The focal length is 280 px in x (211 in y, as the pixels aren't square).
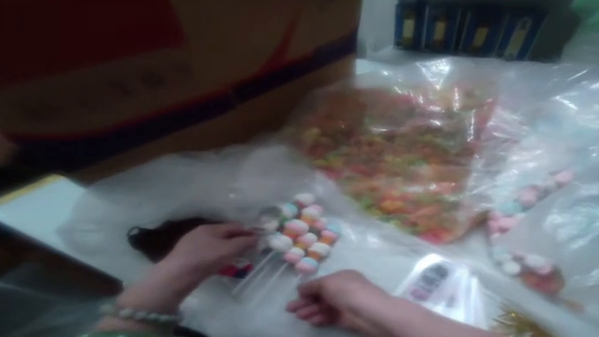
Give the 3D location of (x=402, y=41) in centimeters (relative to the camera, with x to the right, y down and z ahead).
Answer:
(43.4, -68.8, 121.2)

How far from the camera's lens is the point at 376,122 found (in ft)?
1.90

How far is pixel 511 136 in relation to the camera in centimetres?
43.0

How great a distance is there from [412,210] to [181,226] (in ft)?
1.19

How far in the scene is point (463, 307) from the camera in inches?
10.56

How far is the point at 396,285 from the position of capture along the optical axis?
0.31 meters

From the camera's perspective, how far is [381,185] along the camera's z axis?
0.48 metres

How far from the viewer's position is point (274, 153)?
1.841ft

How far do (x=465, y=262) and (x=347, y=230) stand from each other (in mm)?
185

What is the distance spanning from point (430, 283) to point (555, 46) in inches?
47.00

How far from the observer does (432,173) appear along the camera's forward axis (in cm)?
49.6

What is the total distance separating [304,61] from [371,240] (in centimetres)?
49.6

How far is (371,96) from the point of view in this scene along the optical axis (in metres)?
0.59

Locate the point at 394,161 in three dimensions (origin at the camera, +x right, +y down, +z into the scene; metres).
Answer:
(0.190, -0.022, 0.539)

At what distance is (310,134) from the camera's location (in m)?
0.61

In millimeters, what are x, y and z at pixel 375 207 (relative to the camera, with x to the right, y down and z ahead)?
(121, 82, 427)
